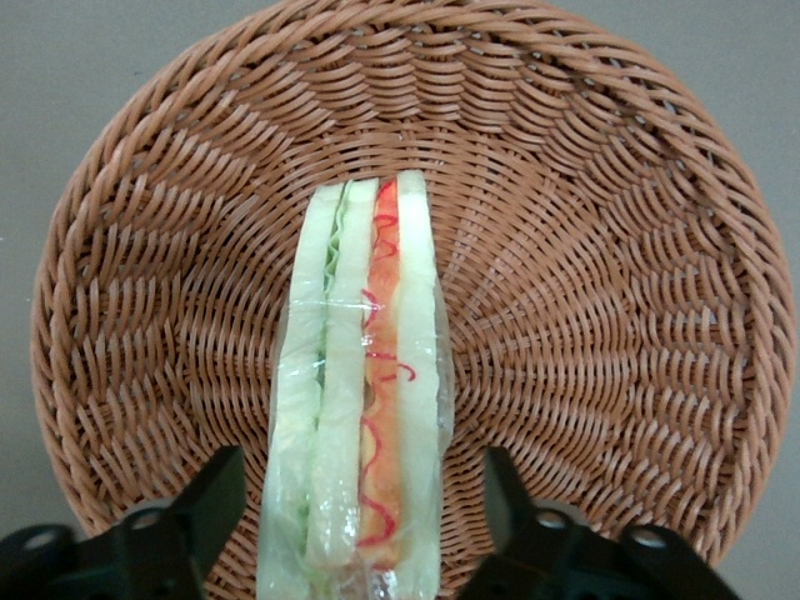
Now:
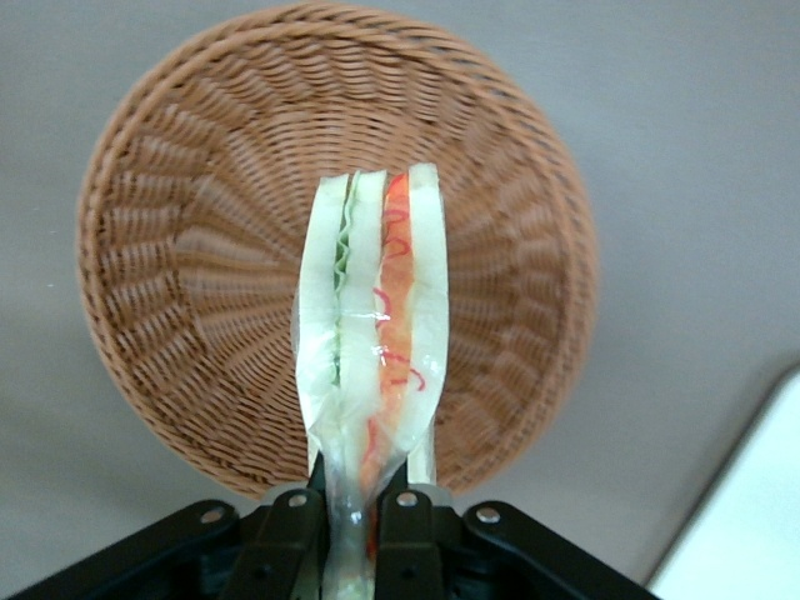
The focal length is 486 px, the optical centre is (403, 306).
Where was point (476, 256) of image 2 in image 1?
[591, 358]
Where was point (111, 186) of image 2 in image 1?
[115, 193]
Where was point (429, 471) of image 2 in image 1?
moved
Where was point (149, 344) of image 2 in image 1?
[121, 422]
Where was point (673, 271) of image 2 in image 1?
out of view
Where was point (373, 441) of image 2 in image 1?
moved
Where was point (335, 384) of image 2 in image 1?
moved
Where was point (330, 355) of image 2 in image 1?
moved
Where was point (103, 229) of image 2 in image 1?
[87, 252]
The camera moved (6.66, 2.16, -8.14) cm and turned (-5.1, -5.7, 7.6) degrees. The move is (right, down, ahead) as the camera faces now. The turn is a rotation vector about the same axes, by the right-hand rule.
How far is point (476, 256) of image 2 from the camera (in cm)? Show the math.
In image 1: (591, 358)
Lens distortion: small
Without the rotation = (591, 358) rotated by (5.1, 5.7, -7.6) degrees = (651, 286)
Disparity in x = 651 - 476 = 175 px
Pixels from centre = 651 - 403 = 248 px
Depth = (focal length · move right - pixels from centre · move ahead) / disparity = (486 · 6.66 - 248 · (-8.14)) / 175 = (3236.76 - (-2018.72)) / 175 = 5255.48 / 175 = 30.0 cm
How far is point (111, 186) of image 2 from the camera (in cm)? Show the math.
In image 1: (115, 193)
Lens distortion: small
Without the rotation = (115, 193) rotated by (5.1, 5.7, -7.6) degrees = (157, 189)
Disparity in x = 157 - 111 = 46 px
Pixels from centre = 157 - 403 = -246 px
Depth = (focal length · move right - pixels from centre · move ahead) / disparity = (486 · 6.66 - (-246) · (-8.14)) / 46 = (3236.76 - 2002.44) / 46 = 1234.32 / 46 = 26.8 cm
